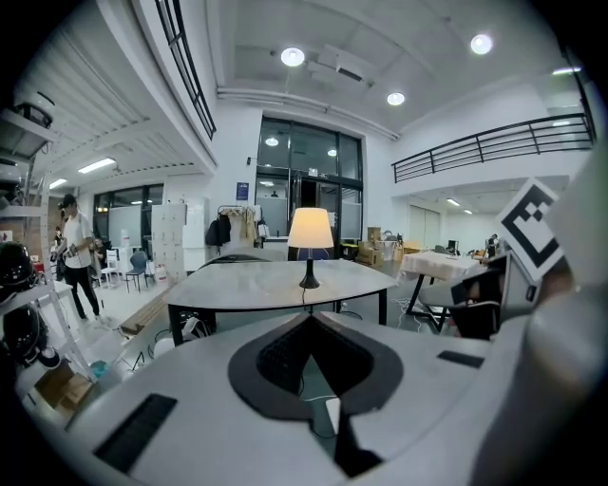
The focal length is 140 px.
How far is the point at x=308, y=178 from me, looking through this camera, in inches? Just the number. 160.8
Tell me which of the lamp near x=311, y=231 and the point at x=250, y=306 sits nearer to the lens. point at x=250, y=306
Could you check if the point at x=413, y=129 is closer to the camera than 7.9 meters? yes
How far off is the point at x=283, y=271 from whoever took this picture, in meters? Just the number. 0.899
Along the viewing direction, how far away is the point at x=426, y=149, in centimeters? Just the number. 329.6
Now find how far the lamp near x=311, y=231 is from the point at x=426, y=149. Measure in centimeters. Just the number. 544.3
